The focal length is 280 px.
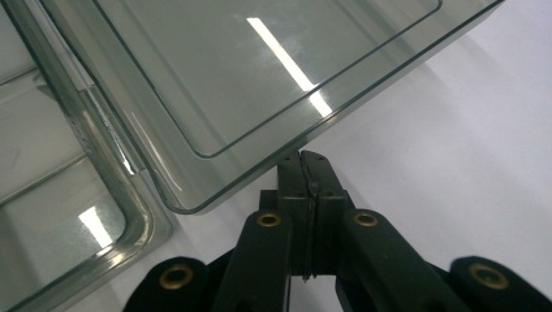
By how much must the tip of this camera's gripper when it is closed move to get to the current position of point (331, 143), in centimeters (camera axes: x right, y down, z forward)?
(1.5, -1.2, 0.8)

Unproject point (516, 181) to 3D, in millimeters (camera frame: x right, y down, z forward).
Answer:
(102, 11, 119)

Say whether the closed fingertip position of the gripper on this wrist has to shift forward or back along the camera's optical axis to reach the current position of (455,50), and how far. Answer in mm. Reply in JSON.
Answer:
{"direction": "forward", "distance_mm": 25}

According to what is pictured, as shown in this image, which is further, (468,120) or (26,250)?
(468,120)

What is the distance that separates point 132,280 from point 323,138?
90 mm

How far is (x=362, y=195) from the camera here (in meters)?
0.115

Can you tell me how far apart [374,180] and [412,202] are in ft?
0.056

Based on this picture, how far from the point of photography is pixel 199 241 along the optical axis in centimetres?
10.6

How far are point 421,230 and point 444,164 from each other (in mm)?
31

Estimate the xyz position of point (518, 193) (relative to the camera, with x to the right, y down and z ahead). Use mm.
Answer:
(102, 16, 118)

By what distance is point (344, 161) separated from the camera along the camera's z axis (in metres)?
0.118

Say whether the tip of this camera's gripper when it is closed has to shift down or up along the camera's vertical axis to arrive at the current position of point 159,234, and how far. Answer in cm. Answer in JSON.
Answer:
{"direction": "down", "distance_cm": 2.2}

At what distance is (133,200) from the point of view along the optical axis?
0.107m

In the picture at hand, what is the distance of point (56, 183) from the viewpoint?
0.107m

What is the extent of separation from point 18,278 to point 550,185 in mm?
208

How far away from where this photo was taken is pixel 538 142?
125 millimetres

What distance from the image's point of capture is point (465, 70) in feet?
0.439

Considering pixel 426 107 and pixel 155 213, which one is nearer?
pixel 155 213

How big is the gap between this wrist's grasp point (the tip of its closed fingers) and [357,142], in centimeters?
3.0

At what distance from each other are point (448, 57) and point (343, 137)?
69 mm

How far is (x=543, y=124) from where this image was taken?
0.128 metres

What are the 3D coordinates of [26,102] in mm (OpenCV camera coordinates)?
(-103, -22, 116)

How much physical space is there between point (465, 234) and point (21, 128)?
0.596 feet

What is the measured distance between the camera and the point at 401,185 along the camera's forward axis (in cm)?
11.6
